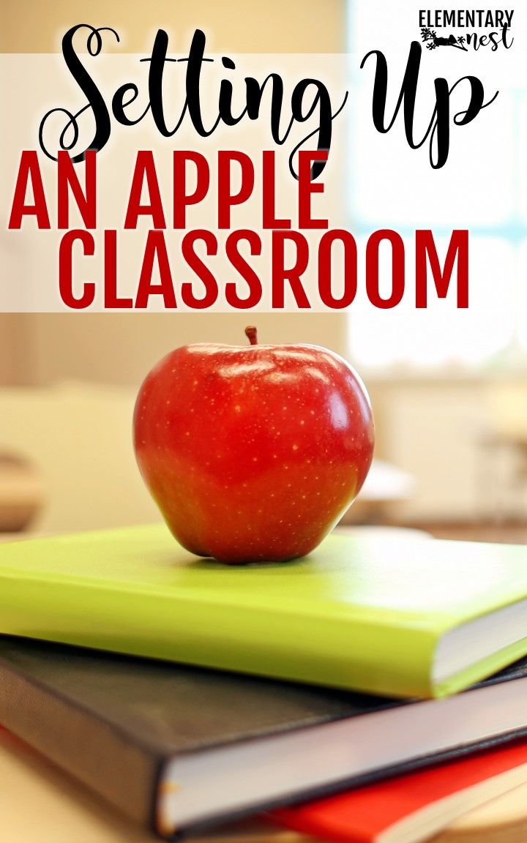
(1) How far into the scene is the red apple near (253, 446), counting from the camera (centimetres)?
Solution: 47.7 cm
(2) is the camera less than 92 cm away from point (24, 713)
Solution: Yes
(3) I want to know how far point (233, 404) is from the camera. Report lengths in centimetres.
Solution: 47.7 cm
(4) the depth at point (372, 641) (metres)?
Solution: 0.438 m
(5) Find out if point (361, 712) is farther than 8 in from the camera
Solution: Yes
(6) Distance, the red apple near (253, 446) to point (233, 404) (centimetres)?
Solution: 1.5 cm
